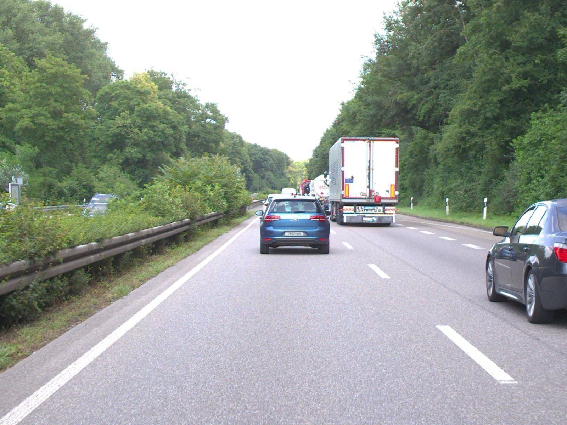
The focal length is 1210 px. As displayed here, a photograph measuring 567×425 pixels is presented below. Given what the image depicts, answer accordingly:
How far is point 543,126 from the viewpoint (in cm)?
5201

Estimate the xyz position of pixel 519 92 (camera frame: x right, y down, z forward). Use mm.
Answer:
(12227, -6170, 62652)

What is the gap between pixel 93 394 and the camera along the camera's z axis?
29.9 feet

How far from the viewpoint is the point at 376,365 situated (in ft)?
34.7

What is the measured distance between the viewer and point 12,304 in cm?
1285

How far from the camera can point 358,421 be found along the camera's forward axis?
8.09m

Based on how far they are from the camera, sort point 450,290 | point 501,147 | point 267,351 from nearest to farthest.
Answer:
point 267,351 < point 450,290 < point 501,147

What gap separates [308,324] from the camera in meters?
13.8

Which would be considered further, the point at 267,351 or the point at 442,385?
the point at 267,351

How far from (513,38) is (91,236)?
51.0 metres

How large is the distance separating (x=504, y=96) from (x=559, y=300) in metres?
49.8

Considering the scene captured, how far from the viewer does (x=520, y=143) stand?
6457cm

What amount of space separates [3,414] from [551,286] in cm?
715

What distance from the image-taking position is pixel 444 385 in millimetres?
9576

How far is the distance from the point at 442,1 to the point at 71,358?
232ft

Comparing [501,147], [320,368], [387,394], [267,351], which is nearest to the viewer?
[387,394]

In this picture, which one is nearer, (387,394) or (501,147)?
(387,394)

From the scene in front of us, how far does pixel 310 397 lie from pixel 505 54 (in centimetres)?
5574

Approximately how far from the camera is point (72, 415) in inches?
322

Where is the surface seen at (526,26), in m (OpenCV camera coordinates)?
(12.67, -9.67, 63.10)

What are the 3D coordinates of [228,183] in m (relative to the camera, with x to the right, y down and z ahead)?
(-2.26, -1.20, 50.23)

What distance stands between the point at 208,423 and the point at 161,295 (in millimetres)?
9627

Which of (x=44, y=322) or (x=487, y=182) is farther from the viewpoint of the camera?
(x=487, y=182)
